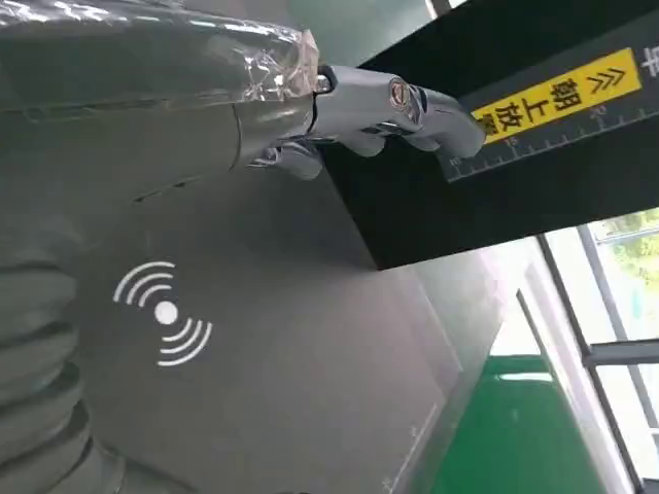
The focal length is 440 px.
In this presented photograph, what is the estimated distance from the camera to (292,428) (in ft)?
0.862

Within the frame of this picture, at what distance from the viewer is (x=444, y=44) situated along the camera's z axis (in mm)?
248

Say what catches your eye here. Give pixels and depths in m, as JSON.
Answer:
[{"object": "black post", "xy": [590, 135], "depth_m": 0.224}]

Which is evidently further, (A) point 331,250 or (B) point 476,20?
(A) point 331,250

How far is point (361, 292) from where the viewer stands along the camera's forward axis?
337 millimetres

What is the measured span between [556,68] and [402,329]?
0.735ft

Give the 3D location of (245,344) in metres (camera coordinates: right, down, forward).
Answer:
(-0.047, 0.055, 0.255)

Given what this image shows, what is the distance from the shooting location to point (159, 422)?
0.212m

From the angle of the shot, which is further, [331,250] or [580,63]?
[331,250]

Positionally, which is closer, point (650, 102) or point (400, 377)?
point (650, 102)

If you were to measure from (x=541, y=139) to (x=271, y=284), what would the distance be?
0.594ft

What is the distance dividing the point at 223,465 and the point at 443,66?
0.820ft

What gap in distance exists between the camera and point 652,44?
19.1cm

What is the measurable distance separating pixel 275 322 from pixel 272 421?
0.057m

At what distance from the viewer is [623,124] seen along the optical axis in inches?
8.36

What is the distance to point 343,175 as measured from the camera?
0.333 m

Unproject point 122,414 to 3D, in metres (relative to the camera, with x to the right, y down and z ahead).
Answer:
(-0.091, 0.074, 0.202)

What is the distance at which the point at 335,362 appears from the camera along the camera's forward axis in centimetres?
30.0
